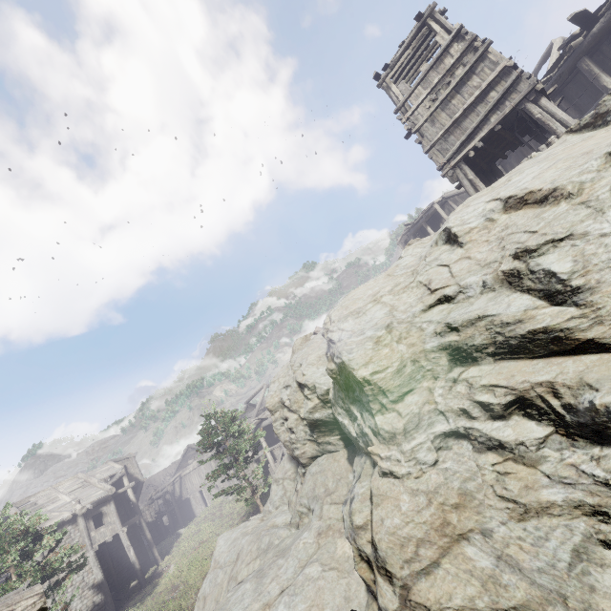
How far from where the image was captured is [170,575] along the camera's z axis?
63.9ft

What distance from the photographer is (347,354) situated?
5598 millimetres

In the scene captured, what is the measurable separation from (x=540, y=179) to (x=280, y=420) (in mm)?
11282

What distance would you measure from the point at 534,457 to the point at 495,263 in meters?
2.76

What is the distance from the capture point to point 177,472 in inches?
1757

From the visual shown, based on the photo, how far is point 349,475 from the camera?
865 cm

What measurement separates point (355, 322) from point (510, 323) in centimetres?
274

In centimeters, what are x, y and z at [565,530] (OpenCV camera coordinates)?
(294, 254, 346)

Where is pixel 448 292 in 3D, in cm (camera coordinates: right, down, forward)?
(245, -22, 524)

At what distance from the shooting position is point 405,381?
505 centimetres

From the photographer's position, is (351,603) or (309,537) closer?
(351,603)

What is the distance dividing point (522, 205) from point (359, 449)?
590cm

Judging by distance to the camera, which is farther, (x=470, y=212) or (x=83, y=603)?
(x=83, y=603)

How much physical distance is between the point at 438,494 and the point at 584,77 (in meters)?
21.1

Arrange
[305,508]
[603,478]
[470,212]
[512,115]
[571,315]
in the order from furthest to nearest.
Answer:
[512,115] > [305,508] > [470,212] > [571,315] > [603,478]

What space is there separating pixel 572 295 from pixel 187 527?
140 feet

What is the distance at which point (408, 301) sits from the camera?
19.8 feet

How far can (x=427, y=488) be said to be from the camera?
442 centimetres

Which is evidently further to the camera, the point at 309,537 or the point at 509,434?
the point at 309,537

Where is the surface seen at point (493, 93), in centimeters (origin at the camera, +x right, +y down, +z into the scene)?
(674, -763, 1098)

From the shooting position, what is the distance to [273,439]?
30938 millimetres

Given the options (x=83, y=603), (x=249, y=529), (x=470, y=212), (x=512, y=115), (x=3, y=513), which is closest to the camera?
(x=470, y=212)

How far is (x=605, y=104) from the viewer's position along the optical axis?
18.1 ft
